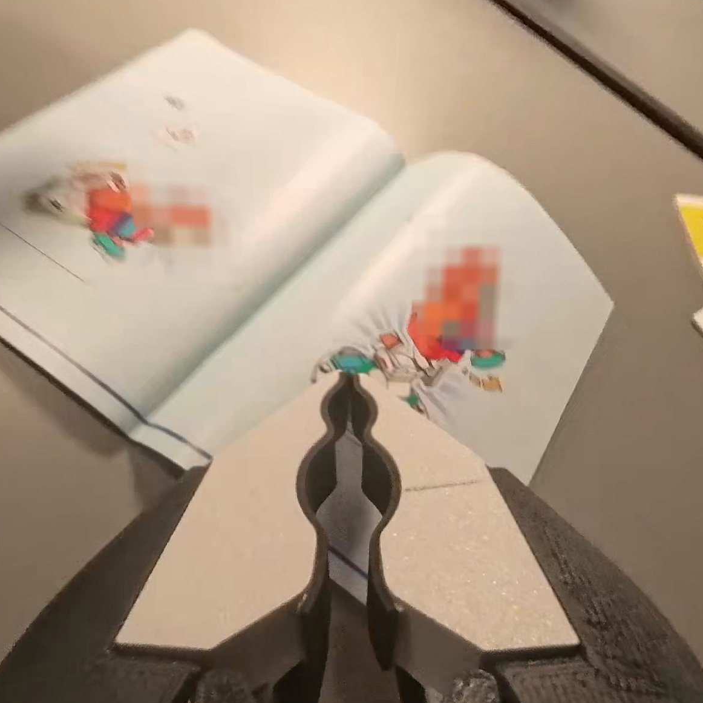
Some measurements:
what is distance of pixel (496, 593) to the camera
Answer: 6.7 cm
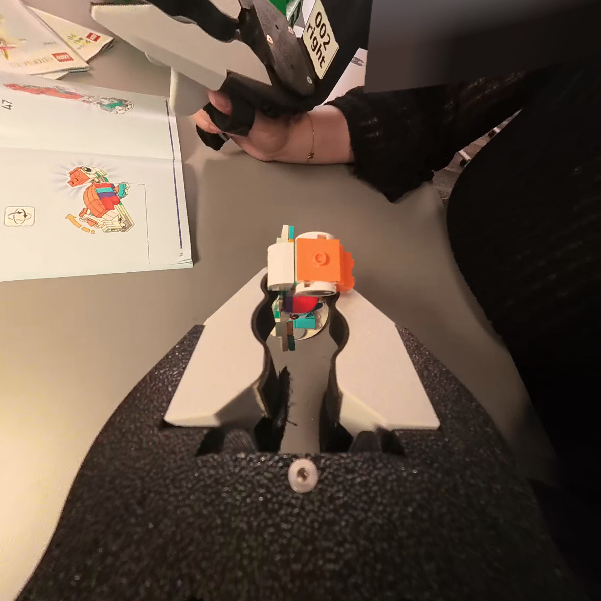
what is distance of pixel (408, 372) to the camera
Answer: 7.6 cm
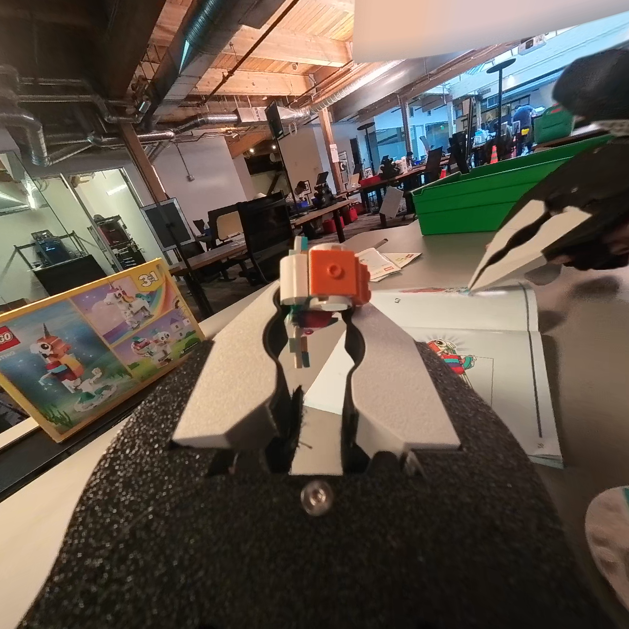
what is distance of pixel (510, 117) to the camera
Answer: 453.6 cm
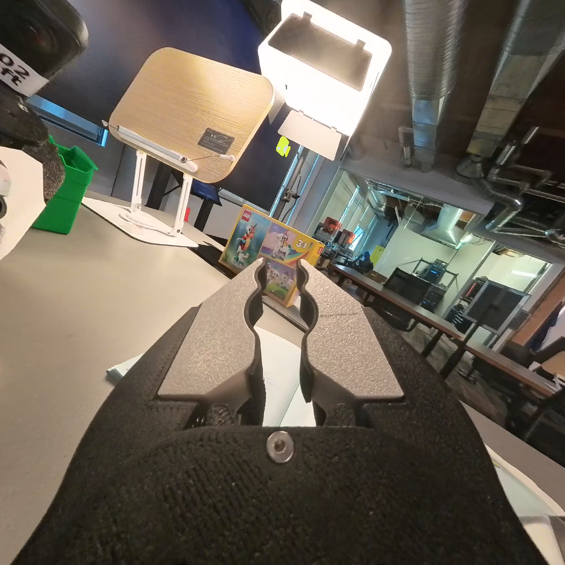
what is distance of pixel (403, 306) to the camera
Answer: 199.7 cm
